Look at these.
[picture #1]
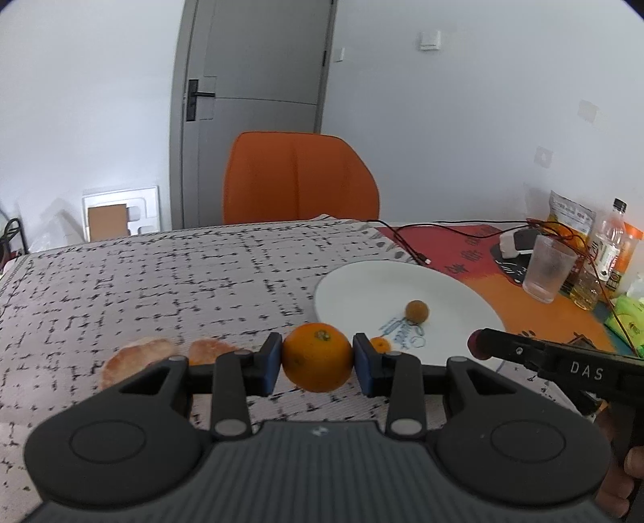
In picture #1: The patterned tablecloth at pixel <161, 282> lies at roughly 33.0 centimeters from the camera.
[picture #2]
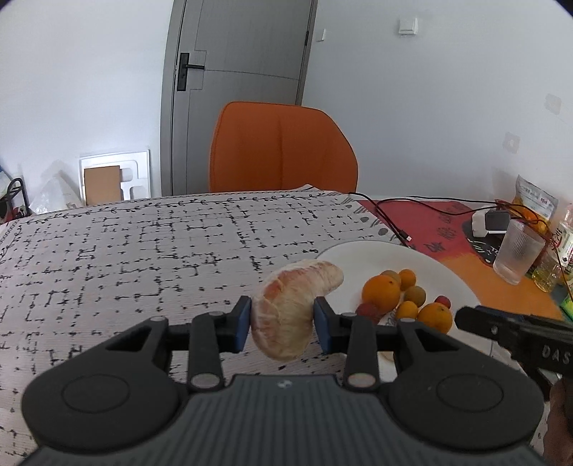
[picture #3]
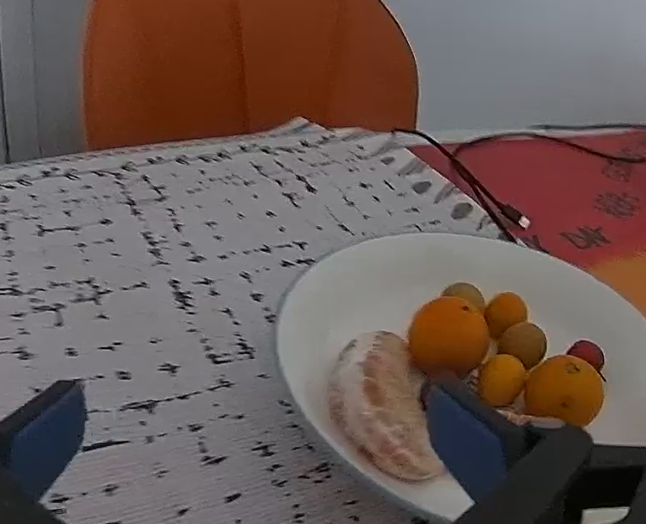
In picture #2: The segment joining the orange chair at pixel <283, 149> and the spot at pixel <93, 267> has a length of 63.1 centimeters.
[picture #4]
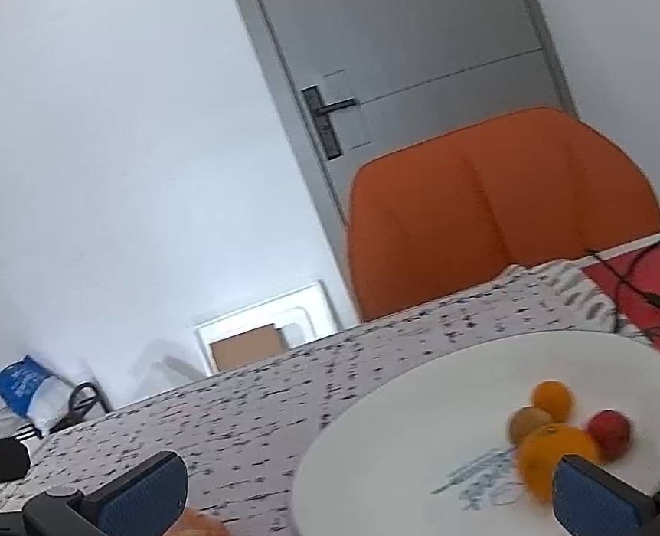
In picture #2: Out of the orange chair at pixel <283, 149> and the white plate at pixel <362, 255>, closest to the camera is the white plate.
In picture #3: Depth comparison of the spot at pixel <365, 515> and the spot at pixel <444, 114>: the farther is the spot at pixel <444, 114>.
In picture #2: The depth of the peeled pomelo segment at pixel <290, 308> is 13.9 centimeters.
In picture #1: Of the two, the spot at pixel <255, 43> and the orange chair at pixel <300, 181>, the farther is the spot at pixel <255, 43>.
